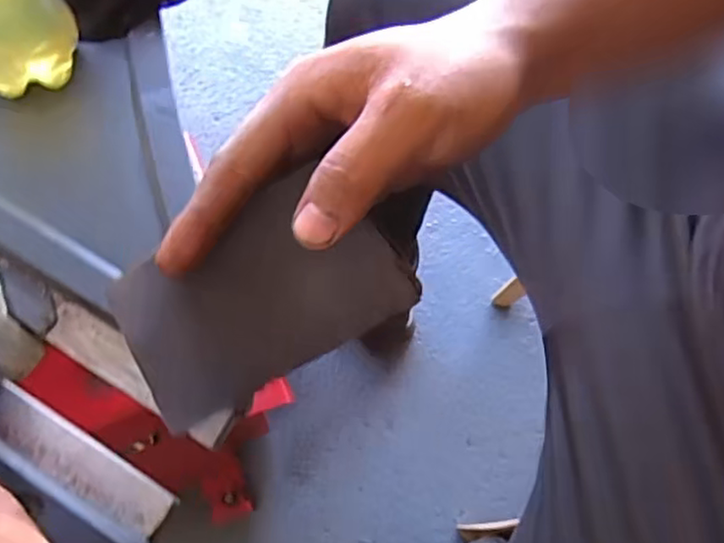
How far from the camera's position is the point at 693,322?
384 millimetres

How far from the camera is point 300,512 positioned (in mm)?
878

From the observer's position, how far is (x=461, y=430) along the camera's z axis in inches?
36.59

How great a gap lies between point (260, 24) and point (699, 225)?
0.992 m

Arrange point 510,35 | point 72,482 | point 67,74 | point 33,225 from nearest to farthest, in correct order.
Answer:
point 510,35 < point 72,482 < point 33,225 < point 67,74

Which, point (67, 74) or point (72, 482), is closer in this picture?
point (72, 482)

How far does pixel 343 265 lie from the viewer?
0.265 metres

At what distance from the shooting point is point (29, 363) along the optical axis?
312 millimetres

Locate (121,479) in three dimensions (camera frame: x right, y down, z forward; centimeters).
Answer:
(-10.5, 9.1, 28.6)

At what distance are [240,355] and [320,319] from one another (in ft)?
0.116

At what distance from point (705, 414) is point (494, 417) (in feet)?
1.968

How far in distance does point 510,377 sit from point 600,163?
1.863 ft

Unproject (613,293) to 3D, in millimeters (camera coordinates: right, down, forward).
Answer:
(171, 15, 442)

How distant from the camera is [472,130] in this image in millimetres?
243

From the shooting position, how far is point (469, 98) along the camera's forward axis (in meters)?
0.240

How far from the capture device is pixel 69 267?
1.032 ft

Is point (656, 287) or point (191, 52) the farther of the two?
point (191, 52)

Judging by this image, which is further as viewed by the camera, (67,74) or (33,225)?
(67,74)

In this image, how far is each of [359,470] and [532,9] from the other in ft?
2.448

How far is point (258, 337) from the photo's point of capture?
265mm

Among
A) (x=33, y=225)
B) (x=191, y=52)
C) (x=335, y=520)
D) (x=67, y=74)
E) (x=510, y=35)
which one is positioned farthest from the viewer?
(x=191, y=52)

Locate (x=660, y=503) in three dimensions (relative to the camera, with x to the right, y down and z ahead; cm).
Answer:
(16.0, 12.5, 35.0)

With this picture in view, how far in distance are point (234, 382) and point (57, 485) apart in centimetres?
9.3
